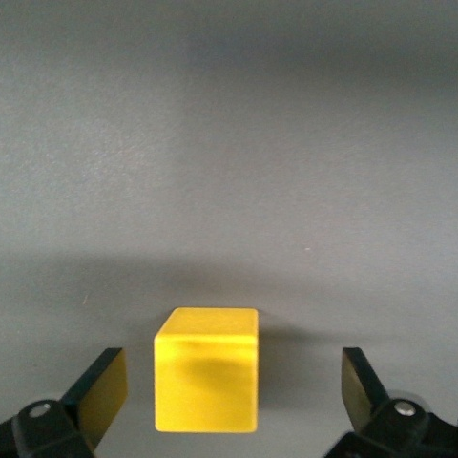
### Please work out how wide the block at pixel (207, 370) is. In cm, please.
approximately 5.0 cm

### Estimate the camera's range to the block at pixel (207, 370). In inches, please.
approximately 6.9 in

